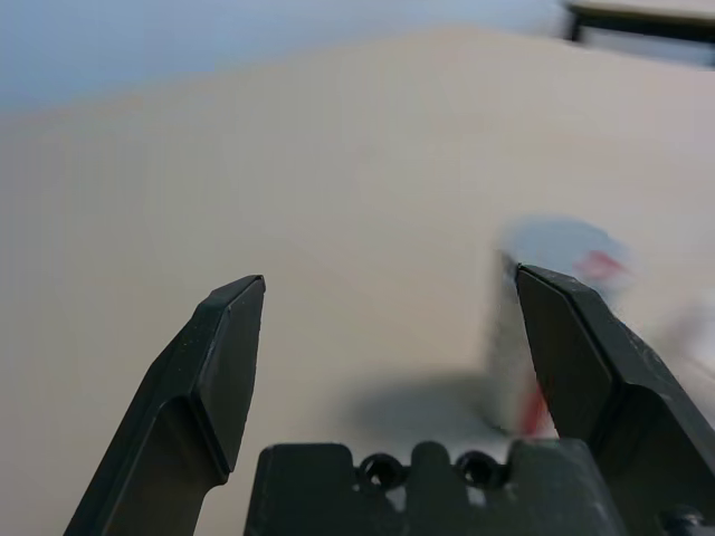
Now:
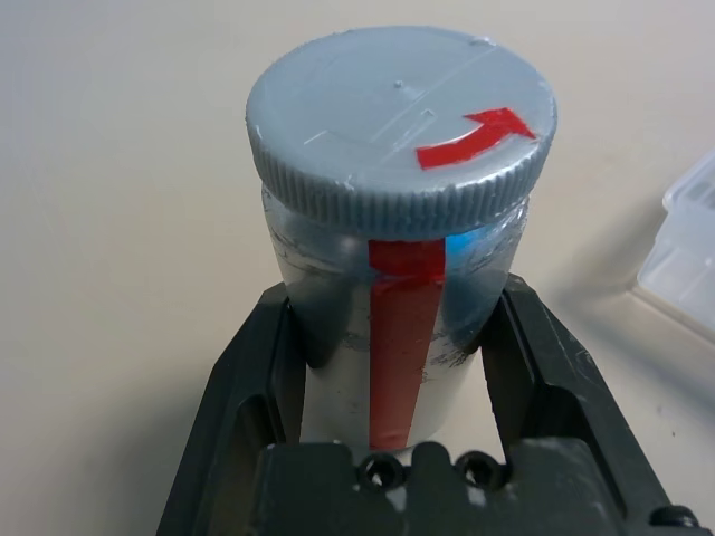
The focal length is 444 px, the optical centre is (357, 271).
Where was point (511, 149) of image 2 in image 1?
[614, 273]
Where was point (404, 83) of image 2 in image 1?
[569, 243]
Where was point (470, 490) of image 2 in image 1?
on the gripper
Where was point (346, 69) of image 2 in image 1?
[545, 235]
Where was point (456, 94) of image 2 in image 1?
[591, 250]
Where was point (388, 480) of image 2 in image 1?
on the gripper
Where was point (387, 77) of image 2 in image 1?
[562, 240]
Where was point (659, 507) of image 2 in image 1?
on the gripper
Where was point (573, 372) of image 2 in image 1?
on the gripper
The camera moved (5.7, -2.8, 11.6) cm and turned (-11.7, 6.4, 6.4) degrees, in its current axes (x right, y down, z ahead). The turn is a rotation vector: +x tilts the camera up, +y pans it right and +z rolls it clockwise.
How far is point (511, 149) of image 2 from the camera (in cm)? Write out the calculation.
In image 1: (614, 273)
Lens distortion: small
With the camera's turn undone = (614, 273) rotated by (11.7, -6.4, -6.4) degrees = (551, 158)
Disparity in x = 551 - 511 = 40 px
Pixels from centre = 551 - 357 = 194 px
Depth = (focal length × move right - pixels from centre × move ahead) / disparity = (444 × 5.7 - 194 × 11.6) / 40 = (2530.8 - 2250.4) / 40 = 280.4 / 40 = 7.0 cm
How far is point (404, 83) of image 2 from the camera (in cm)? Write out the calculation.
In image 1: (569, 243)
Lens distortion: small
With the camera's turn undone = (569, 243) rotated by (11.7, -6.4, -6.4) degrees = (508, 132)
Disparity in x = 508 - 404 = 104 px
Pixels from centre = 508 - 357 = 151 px
Depth = (focal length × move right - pixels from centre × move ahead) / disparity = (444 × 5.7 - 151 × 11.6) / 104 = (2530.8 - 1751.6) / 104 = 779.2 / 104 = 7.5 cm
